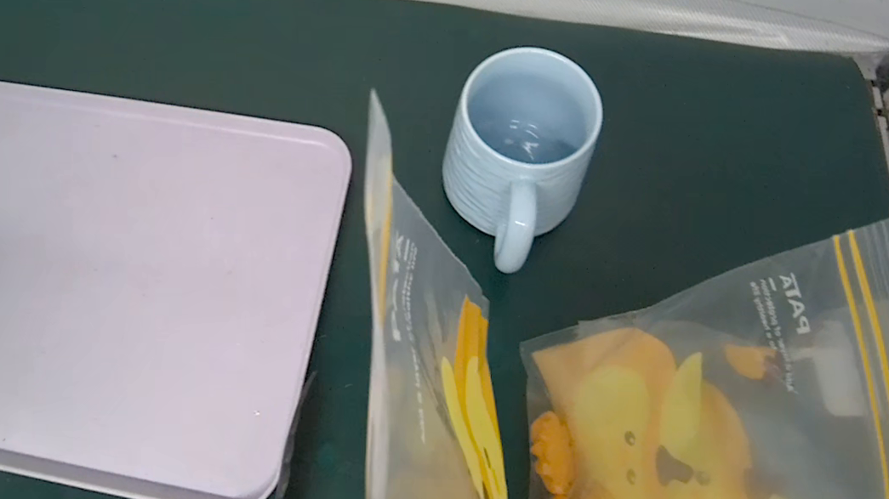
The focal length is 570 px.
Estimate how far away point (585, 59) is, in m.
0.510
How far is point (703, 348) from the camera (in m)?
0.301
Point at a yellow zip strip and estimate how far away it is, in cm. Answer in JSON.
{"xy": [875, 326], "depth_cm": 22.5}
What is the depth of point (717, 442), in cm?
28.4
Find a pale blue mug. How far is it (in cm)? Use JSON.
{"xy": [524, 135], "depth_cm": 42.1}
